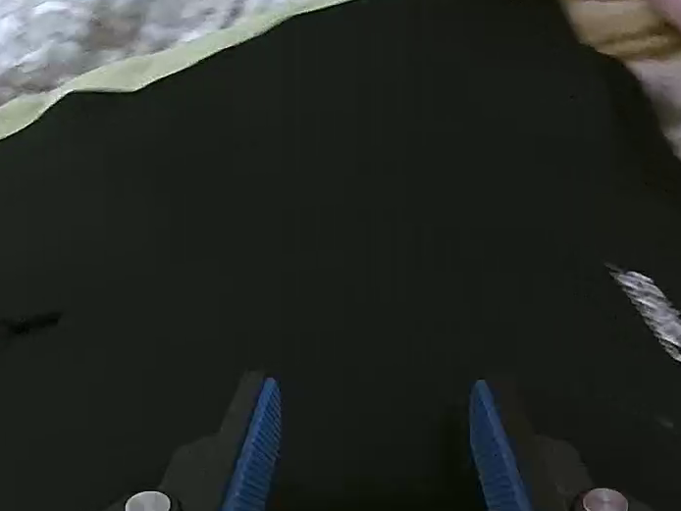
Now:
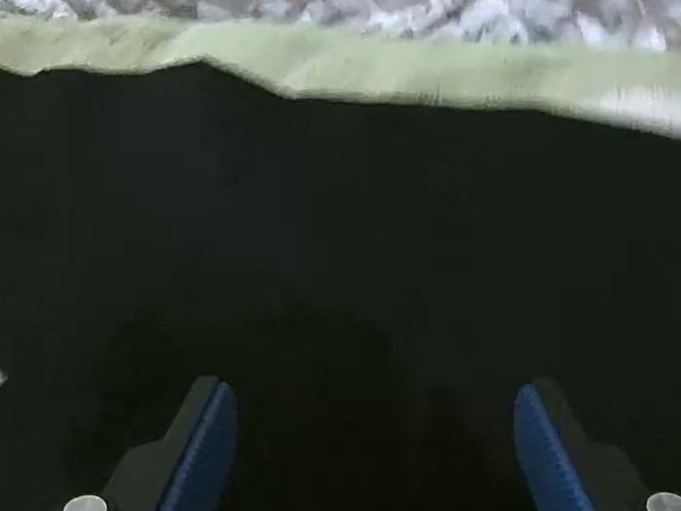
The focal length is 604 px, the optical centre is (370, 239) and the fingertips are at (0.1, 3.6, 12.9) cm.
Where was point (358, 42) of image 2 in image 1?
[176, 49]
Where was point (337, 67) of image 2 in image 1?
[166, 64]
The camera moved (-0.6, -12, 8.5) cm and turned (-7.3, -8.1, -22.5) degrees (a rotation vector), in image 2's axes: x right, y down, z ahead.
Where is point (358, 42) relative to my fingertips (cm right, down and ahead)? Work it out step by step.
In image 1: (176, 49)
Lens distortion: too large to triangulate
Estimated depth: about 33.0 cm
Right of the camera: about -0.6 cm
Down from the camera: about -11.2 cm
Offset = (right, down, depth) - fingertips = (-0.6, -11.2, 33.0) - (0.1, 3.6, 12.9) = (-0.7, -14.8, 20.1) cm
Between the fingers? no
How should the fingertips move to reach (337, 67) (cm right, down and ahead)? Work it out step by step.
In image 1: (166, 64)
Lens distortion: too large to triangulate
Estimated depth: about 31.3 cm
Right of the camera: about -1.8 cm
Down from the camera: about -9.2 cm
Offset = (right, down, depth) - fingertips = (-1.8, -9.2, 31.3) - (0.1, 3.6, 12.9) = (-1.9, -12.8, 18.4) cm
Between the fingers? no
